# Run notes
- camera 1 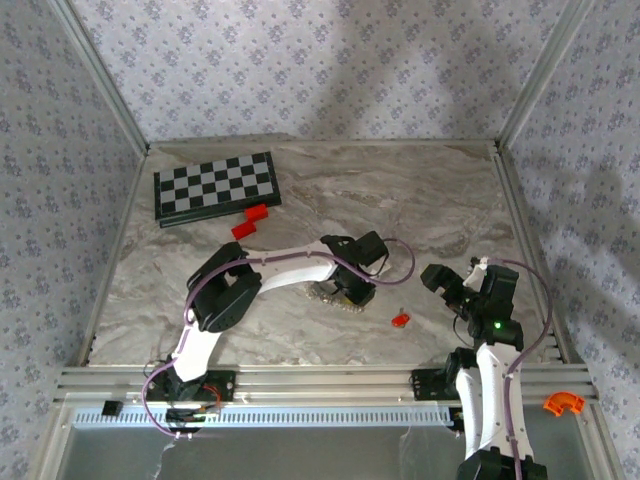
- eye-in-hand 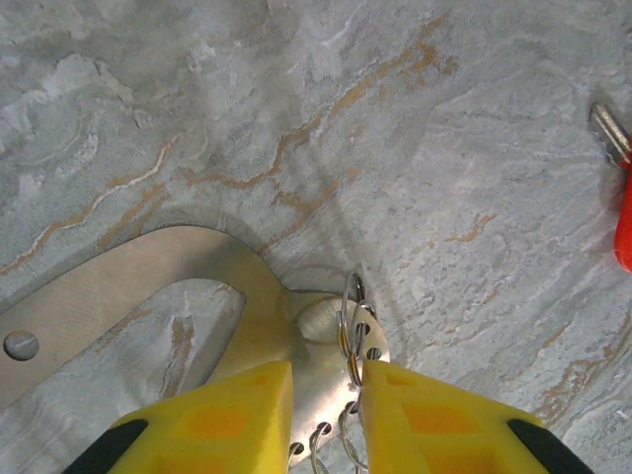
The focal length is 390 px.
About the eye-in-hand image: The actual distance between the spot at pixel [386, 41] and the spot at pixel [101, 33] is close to 68 mm.
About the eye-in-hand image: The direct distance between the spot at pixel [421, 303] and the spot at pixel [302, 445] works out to 56 mm.
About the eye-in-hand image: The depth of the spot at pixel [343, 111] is 99 mm.
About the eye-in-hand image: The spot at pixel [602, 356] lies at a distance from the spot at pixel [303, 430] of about 101 mm.
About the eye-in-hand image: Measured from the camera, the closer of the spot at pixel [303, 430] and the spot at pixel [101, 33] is the spot at pixel [101, 33].
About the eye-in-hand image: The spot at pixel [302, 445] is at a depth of 116 mm.
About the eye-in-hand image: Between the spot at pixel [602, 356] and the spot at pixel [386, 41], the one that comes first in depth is the spot at pixel [386, 41].
